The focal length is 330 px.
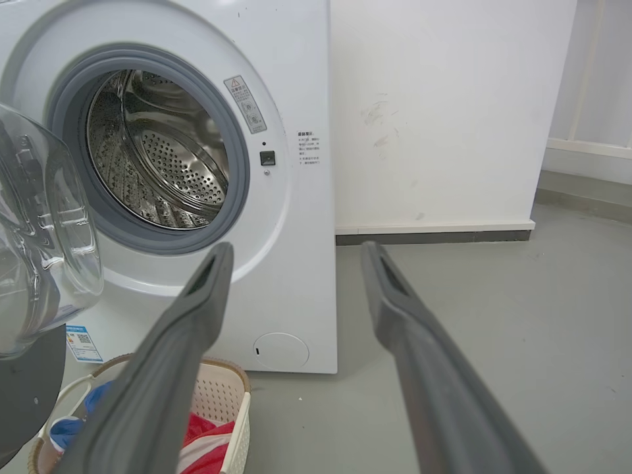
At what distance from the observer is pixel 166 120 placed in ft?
2.725

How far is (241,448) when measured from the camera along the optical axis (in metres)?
0.462

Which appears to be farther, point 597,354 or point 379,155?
point 379,155

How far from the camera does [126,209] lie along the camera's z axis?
0.618 meters

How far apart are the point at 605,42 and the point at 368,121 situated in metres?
1.040

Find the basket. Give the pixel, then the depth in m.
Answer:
[228, 395], 0.579 m

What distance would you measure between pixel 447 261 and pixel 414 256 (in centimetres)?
10.2

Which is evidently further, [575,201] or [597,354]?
[575,201]

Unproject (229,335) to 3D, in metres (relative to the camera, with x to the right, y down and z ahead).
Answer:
(-0.174, 0.196, 0.638)

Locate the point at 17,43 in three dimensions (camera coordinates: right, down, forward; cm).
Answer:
(-42.3, -27.6, 41.2)

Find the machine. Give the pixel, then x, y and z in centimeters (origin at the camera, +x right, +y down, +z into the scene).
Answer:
(294, 85), at (-2.9, -19.8, 42.2)

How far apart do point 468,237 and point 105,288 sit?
43.23 inches

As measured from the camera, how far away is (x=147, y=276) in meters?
0.603

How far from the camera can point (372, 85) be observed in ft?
3.135

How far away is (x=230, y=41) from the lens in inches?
15.98

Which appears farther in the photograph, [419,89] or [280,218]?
[419,89]

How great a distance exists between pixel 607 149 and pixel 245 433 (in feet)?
5.620

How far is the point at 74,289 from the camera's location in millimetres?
323

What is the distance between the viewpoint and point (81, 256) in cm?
34.8
